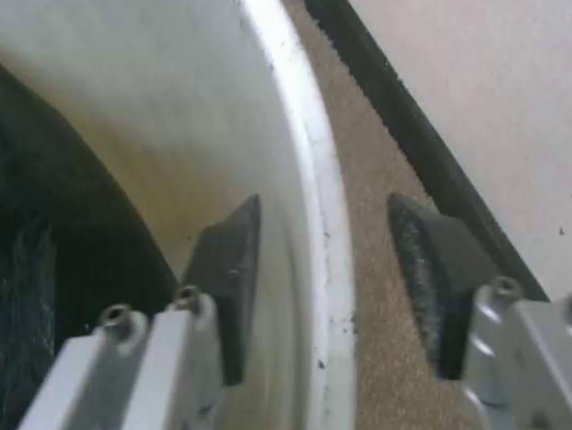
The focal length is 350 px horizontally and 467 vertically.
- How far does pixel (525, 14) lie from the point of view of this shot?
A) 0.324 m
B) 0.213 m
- B
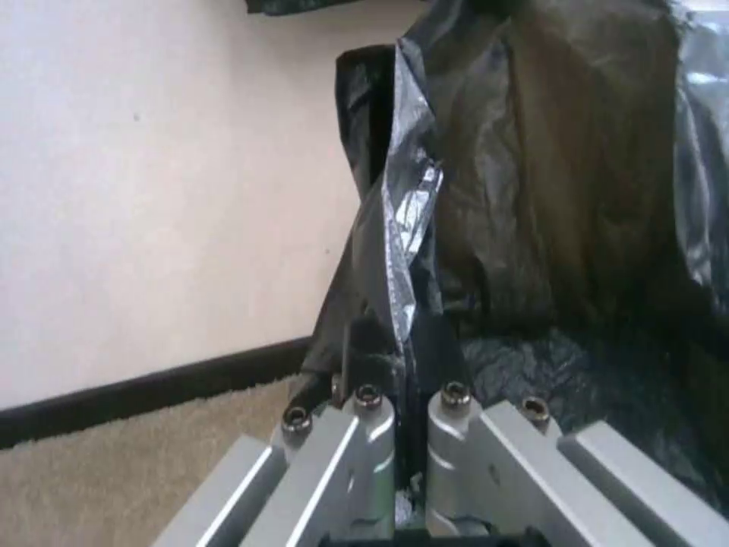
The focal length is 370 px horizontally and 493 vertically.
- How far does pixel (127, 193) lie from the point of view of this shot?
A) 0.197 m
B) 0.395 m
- B
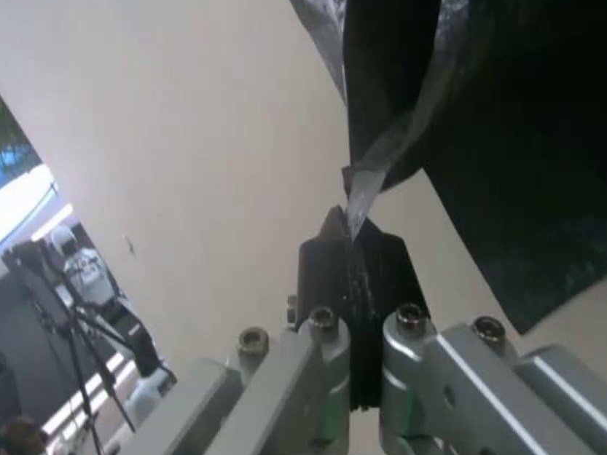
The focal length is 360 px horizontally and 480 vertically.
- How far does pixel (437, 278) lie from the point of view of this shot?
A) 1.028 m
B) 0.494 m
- B
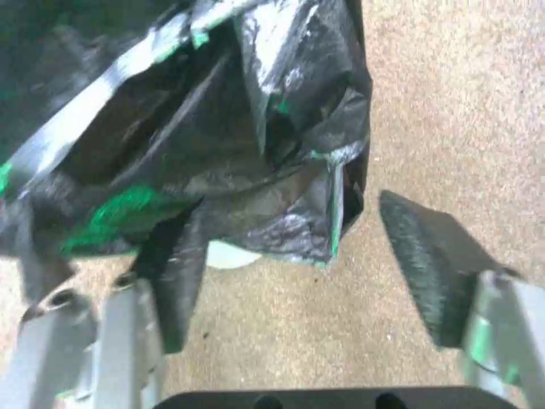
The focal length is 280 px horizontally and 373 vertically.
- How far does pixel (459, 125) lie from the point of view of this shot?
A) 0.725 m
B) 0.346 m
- B
